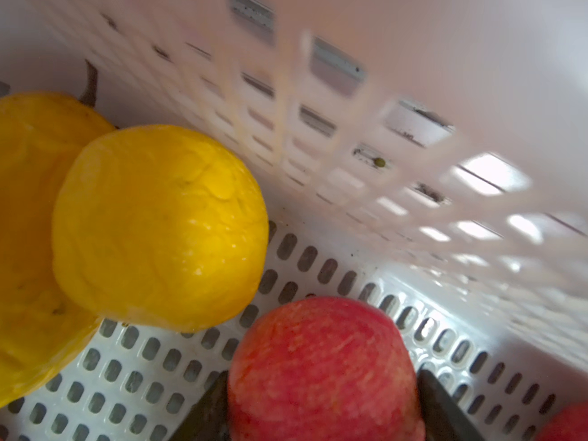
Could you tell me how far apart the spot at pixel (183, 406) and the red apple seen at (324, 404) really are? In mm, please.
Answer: ~90 mm
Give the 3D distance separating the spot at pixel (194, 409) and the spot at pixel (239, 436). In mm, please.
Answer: ~13 mm
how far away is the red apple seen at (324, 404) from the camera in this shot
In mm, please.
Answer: ~71 mm
